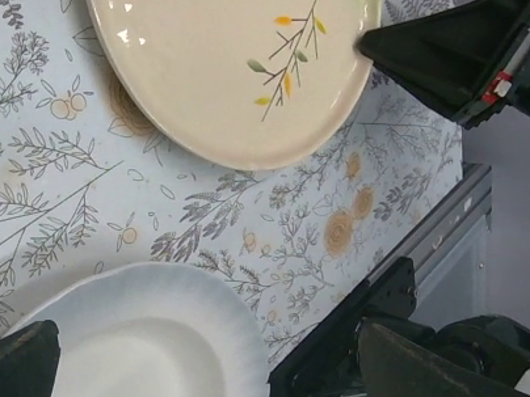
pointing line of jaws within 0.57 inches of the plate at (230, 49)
No.
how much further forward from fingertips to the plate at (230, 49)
8.8 inches.
